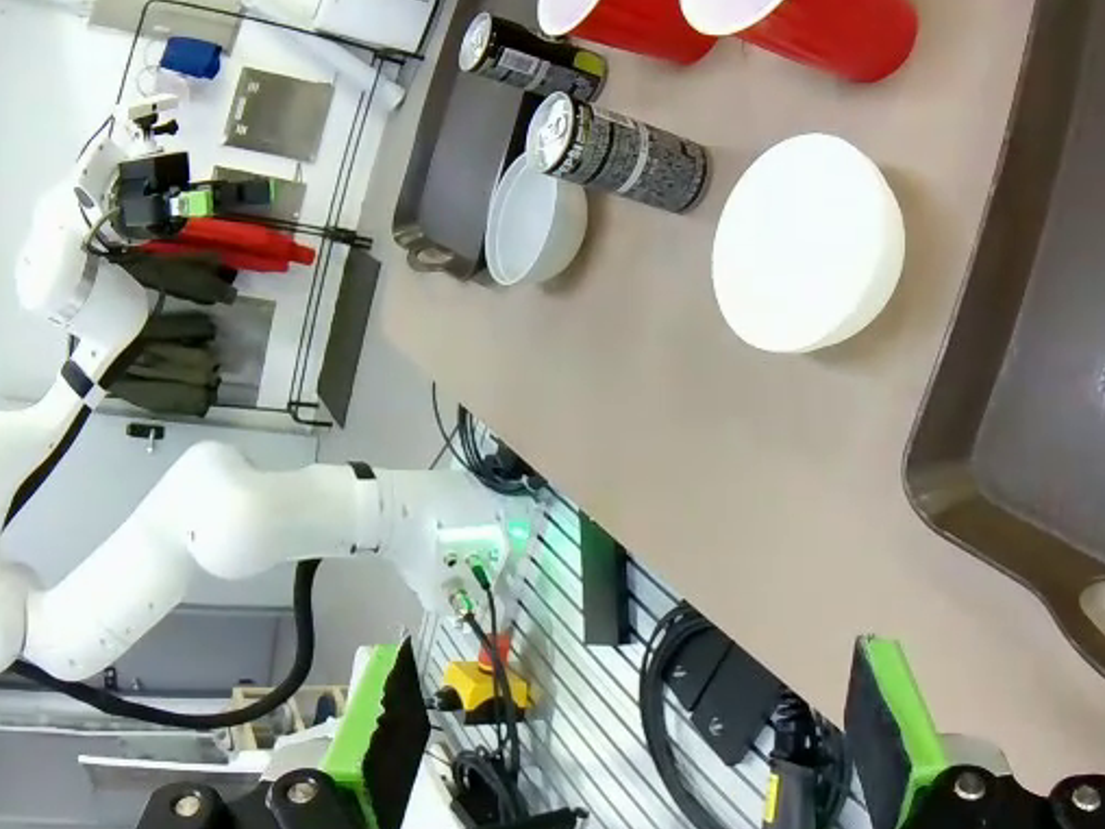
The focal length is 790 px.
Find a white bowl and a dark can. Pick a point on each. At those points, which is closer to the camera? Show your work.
White bowl: pixel (538, 212), depth ~ 63.5 cm
Dark can: pixel (581, 144), depth ~ 44.6 cm
Compare the depths: 44.6 < 63.5
Closer: dark can
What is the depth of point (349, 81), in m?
3.893
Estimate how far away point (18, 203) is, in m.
3.198
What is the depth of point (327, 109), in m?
3.908
